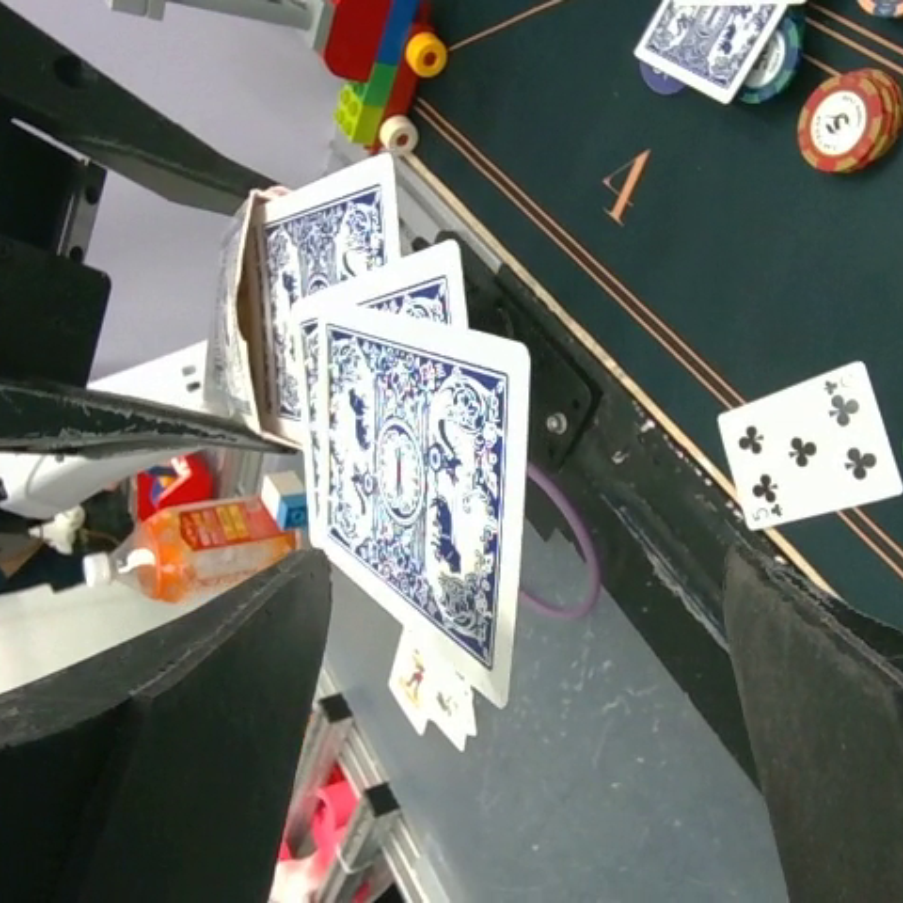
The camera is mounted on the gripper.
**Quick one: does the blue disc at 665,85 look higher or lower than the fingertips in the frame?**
In the frame, the blue disc at 665,85 appears higher than the fingertips.

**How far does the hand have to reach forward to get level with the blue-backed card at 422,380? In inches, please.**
1.3 inches forward.

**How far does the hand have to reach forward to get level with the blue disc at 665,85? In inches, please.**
14.2 inches forward.

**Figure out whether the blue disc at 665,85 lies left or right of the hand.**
Right.

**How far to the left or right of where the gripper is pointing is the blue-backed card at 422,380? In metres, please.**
Looks like 0.018 metres to the left.

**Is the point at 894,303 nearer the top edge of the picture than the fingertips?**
Yes.

